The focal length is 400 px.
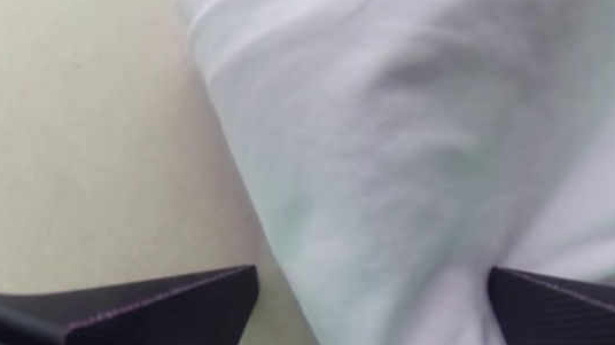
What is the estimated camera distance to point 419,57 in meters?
0.09

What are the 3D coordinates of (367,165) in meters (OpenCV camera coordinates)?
(0.013, -0.002, 0.088)

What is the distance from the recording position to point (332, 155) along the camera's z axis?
0.292 ft

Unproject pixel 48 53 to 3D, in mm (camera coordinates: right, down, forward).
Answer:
(-107, -47, 130)

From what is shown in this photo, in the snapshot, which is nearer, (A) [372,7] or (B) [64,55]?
(A) [372,7]

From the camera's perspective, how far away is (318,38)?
0.09 meters

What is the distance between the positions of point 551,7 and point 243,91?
0.09 metres

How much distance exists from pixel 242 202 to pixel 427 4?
8.1 cm

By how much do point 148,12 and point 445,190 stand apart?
0.13m

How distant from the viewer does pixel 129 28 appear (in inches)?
5.37

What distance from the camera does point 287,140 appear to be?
9.2 centimetres

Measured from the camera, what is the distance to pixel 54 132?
12.3cm

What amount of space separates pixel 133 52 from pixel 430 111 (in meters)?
0.11

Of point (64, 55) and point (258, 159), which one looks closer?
point (258, 159)

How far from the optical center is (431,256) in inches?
3.60

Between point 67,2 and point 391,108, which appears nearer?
point 391,108

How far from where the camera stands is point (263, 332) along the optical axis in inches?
4.58

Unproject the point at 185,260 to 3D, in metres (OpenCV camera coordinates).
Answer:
(-0.039, 0.027, 0.120)

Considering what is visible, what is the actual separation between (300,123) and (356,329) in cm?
5.0

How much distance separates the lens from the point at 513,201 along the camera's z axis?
10.1 cm

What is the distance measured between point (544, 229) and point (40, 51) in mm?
196
